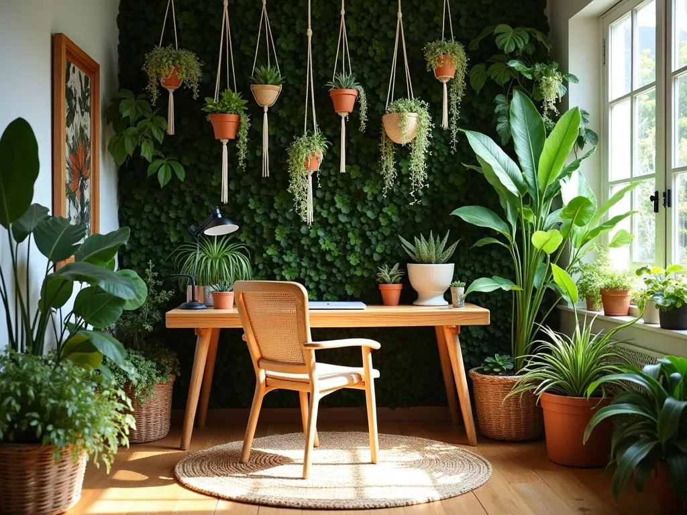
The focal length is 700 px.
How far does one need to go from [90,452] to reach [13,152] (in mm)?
1190

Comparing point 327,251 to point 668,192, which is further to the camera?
point 327,251

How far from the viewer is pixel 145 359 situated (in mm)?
3906

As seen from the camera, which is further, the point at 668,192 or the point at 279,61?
the point at 279,61

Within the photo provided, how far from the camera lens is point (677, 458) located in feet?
8.37

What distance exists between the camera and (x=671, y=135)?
347 centimetres

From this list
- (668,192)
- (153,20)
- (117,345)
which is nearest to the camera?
(117,345)

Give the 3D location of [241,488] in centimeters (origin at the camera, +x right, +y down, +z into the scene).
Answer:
(-45, 102, 309)

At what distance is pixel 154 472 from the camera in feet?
11.0

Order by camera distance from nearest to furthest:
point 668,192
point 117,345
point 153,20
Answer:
point 117,345 → point 668,192 → point 153,20

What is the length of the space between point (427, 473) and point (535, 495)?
20.9 inches

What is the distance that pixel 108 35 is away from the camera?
4.23 meters

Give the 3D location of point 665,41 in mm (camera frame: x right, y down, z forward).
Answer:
(1608, -1082, 3494)

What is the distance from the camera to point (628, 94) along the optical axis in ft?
12.9

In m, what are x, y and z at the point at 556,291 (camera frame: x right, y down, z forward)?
(1.29, 0.20, 4.22)

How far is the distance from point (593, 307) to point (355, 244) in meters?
1.47

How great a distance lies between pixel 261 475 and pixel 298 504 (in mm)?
408

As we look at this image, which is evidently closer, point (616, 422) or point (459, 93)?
point (616, 422)

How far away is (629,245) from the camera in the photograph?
3949 mm

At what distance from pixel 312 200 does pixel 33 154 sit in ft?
6.54

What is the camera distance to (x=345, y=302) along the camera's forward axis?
4.16 meters

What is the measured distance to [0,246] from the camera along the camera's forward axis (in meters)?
2.91

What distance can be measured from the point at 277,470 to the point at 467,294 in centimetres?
143
